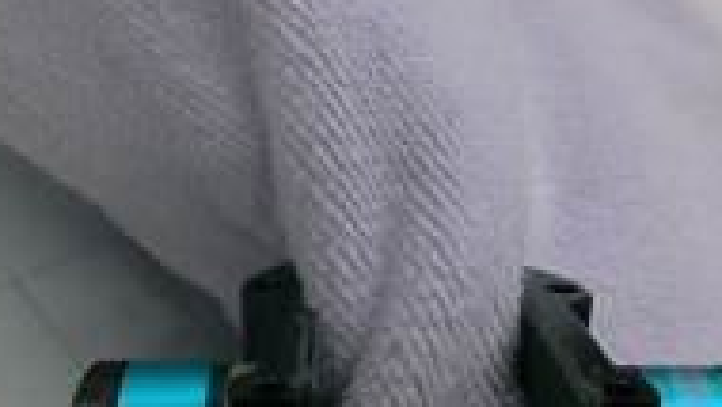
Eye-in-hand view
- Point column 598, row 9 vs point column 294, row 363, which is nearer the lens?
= point column 294, row 363
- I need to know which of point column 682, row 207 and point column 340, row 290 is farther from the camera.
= point column 682, row 207
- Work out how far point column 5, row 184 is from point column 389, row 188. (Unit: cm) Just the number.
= 6.8
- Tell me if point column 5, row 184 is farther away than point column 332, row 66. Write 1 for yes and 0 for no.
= 1
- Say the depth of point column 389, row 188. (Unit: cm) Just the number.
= 8.9
